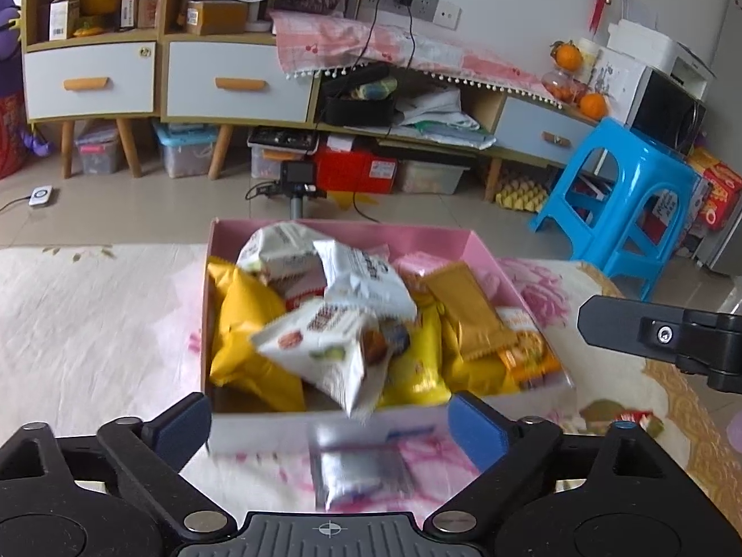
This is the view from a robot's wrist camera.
Prompt: Find the true width of the white foil biscuit packet near (333, 346).
A. 42 millimetres
B. 71 millimetres
Response: B

Prompt: From this vantage point, how far off is the pink box near (251, 431)?
A. 363 millimetres
B. 221 millimetres
C. 135 millimetres
Response: B

